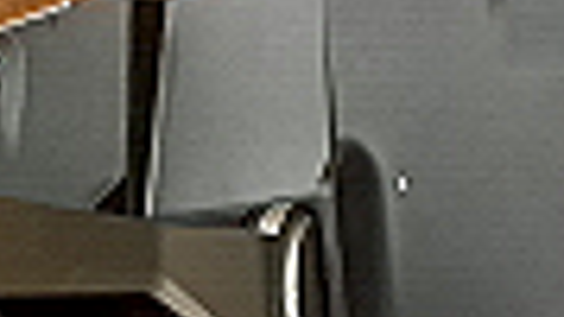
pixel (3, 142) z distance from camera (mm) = 590
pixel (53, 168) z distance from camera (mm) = 556
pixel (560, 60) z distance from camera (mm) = 382
